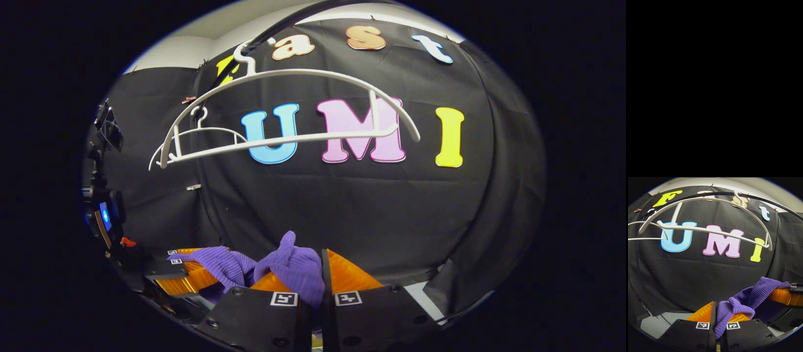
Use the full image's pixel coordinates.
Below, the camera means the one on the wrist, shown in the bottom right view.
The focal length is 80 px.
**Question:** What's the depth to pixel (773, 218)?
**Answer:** About 615 mm

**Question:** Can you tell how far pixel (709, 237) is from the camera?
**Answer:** About 560 mm

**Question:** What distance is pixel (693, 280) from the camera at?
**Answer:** About 613 mm

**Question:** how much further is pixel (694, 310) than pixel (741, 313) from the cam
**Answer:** About 622 mm

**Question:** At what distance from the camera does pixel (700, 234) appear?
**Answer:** About 546 mm

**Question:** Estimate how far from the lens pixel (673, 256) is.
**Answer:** About 536 mm

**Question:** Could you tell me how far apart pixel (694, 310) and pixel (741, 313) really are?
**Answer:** About 848 mm

